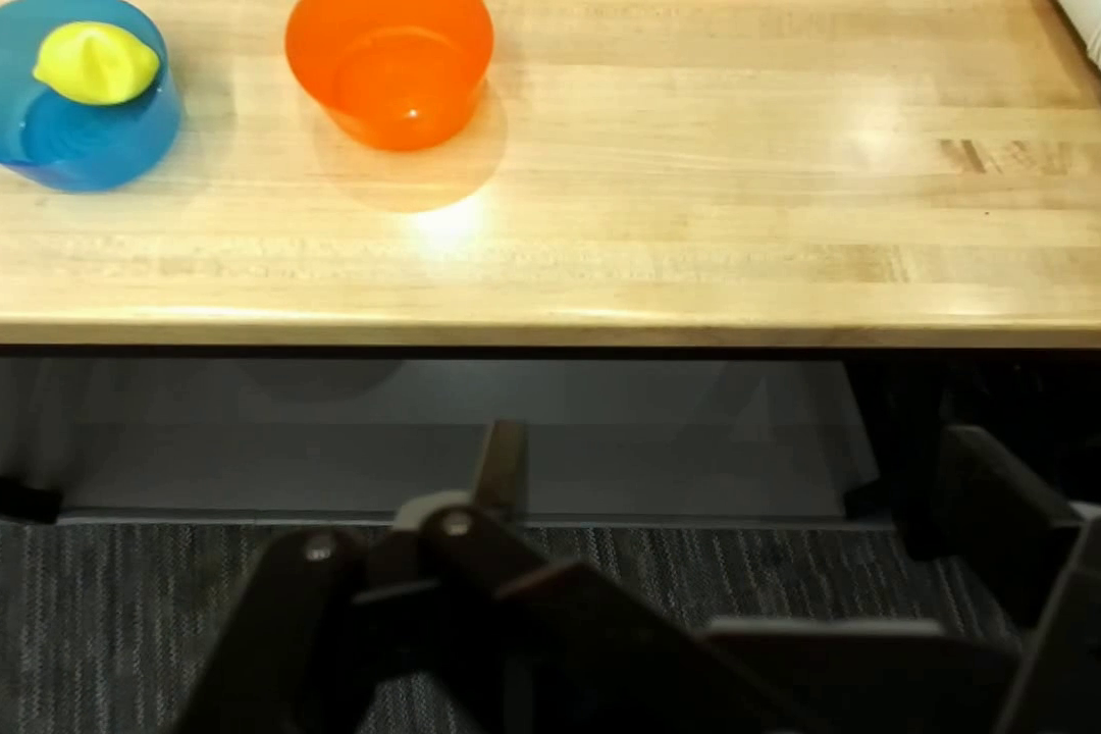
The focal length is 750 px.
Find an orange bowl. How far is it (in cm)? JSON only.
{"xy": [390, 57], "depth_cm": 48.5}
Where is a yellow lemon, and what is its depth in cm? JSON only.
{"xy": [96, 64], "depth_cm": 42.4}
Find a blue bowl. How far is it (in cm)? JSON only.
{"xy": [10, 125], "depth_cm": 43.6}
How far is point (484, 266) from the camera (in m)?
0.445
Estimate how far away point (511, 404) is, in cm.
146.5
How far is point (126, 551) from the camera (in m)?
1.362
